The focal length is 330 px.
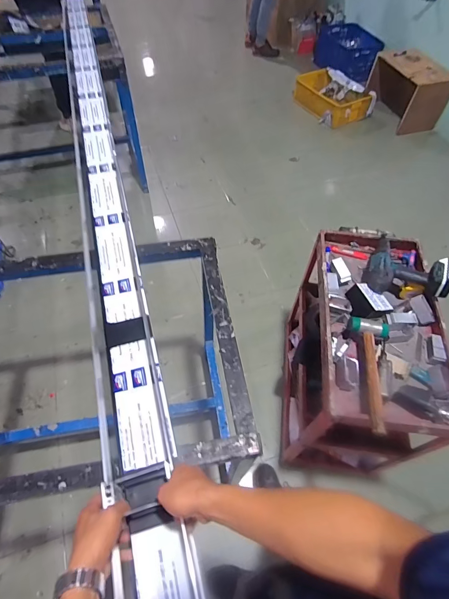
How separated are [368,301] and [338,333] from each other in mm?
131

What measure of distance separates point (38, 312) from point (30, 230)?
2.539 feet

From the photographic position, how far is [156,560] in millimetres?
532

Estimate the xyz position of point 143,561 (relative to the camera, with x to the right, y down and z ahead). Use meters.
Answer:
(-0.131, 0.423, 0.529)

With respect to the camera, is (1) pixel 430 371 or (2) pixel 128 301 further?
(1) pixel 430 371

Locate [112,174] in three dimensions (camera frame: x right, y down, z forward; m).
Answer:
(-0.365, -0.407, 1.090)

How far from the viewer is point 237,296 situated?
1.89 m

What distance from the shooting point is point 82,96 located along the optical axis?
138.8 centimetres

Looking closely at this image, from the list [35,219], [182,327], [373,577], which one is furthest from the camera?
[35,219]

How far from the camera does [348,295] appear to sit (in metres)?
1.05

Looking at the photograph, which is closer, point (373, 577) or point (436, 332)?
point (373, 577)

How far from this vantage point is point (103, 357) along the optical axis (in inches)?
29.01

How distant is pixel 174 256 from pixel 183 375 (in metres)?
0.81

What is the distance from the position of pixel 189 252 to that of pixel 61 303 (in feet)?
3.37

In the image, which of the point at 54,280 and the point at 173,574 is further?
the point at 54,280

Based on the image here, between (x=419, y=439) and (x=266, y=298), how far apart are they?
1.00 meters

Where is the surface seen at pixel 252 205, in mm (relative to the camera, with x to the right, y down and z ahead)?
(207, -688, 2453)

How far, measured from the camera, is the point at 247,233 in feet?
7.17

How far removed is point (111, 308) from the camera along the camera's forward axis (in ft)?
2.63

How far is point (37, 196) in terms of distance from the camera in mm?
2378

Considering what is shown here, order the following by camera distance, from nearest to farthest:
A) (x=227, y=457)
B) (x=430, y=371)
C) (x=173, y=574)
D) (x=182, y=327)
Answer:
(x=173, y=574), (x=227, y=457), (x=430, y=371), (x=182, y=327)

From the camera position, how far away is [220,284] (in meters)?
0.91

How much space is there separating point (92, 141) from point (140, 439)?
1.04 meters
